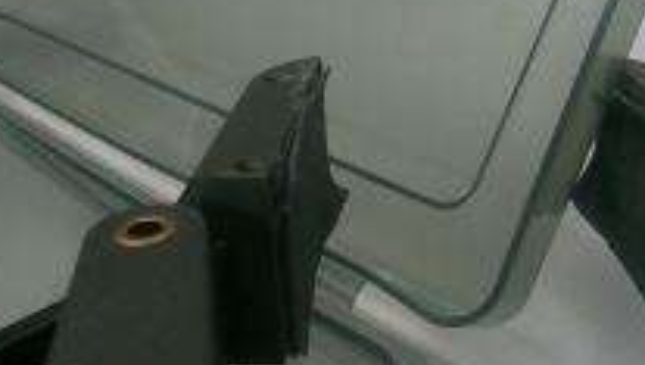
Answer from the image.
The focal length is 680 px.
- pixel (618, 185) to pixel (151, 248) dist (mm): 60
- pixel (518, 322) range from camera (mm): 117
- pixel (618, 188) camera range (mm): 89
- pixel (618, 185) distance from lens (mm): 89
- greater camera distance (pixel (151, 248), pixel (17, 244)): pixel (17, 244)
